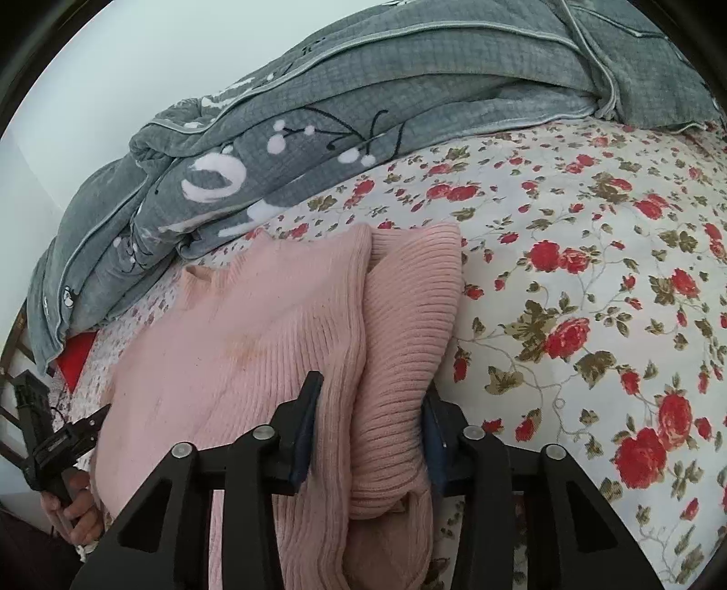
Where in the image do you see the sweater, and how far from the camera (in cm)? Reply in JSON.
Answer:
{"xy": [272, 318], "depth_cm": 16.0}

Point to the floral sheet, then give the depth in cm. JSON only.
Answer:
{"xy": [590, 272], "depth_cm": 10.4}

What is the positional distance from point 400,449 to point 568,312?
9.0 centimetres

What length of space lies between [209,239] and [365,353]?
327 millimetres

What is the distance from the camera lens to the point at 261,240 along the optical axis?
0.257 metres

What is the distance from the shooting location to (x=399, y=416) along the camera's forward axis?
3.59 inches

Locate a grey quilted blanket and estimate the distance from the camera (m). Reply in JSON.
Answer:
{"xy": [317, 136], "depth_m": 0.242}

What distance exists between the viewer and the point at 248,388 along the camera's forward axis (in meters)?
0.125

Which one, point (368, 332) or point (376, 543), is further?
point (368, 332)

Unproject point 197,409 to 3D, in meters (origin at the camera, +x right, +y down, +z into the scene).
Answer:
(-0.100, 0.059, 0.134)

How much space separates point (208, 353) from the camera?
169mm

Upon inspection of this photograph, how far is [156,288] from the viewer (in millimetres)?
405

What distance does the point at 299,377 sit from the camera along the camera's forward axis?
11.6 centimetres

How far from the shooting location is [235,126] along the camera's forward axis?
0.245 m

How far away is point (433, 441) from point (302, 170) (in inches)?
11.20

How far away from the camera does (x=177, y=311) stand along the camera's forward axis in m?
0.254

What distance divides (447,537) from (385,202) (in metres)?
0.224

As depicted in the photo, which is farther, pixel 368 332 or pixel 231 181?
pixel 231 181

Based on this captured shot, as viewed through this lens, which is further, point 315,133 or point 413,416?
point 315,133

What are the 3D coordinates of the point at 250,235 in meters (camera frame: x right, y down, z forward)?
(-0.141, -0.087, 0.304)
